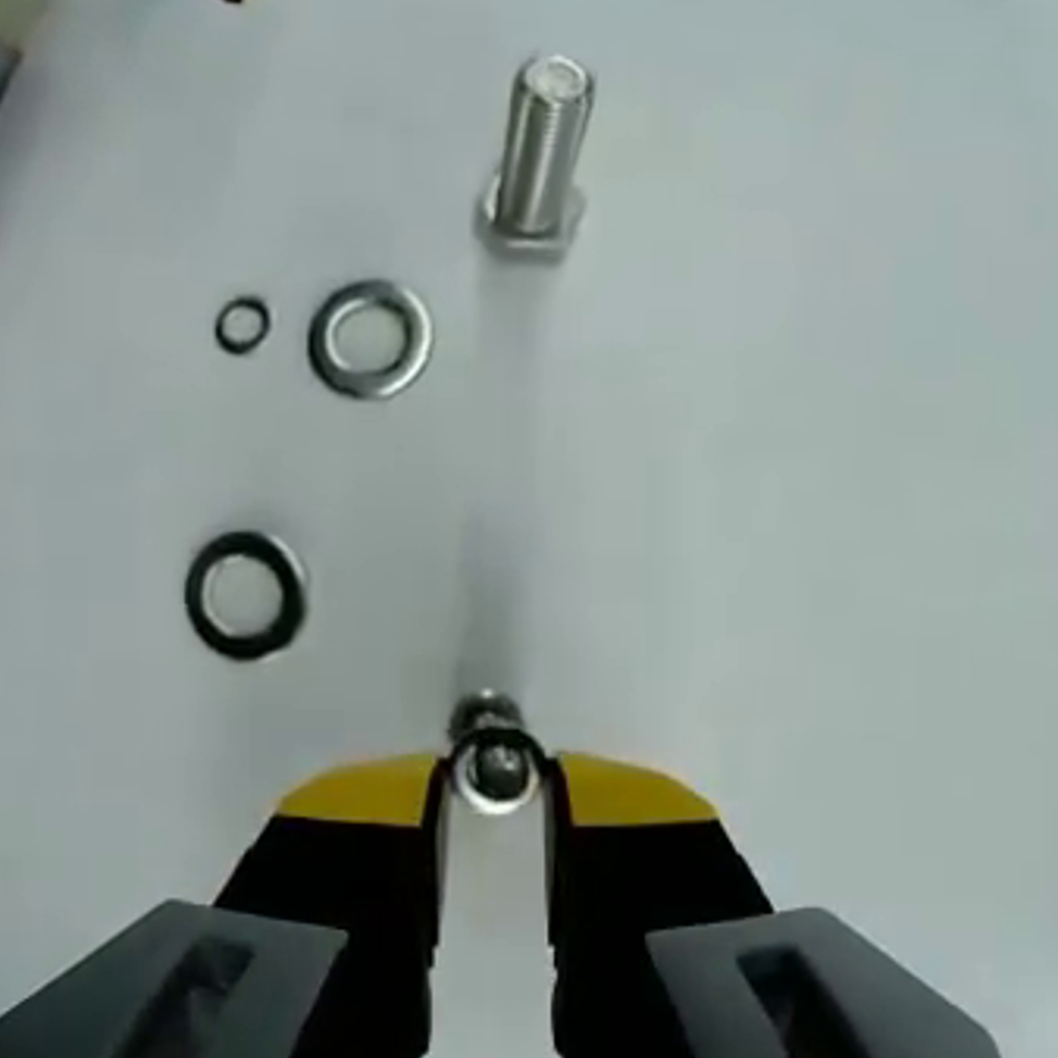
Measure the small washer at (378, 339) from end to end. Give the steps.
Physical size ≈ 3.6 cm
Edge pixels: (308, 339), (430, 339)
Size in the image = 430 - 308 = 122 px
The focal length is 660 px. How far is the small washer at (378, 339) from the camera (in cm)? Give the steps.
Distance = focal length * physical size / size in the image = 660 * 3.6 / 122 = 19.5 cm
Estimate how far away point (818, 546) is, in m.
0.182
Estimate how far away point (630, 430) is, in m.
0.187
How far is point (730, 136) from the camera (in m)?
0.210
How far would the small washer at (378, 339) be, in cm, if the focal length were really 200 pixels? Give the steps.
Distance = focal length * physical size / size in the image = 200 * 3.6 / 122 = 5.9 cm
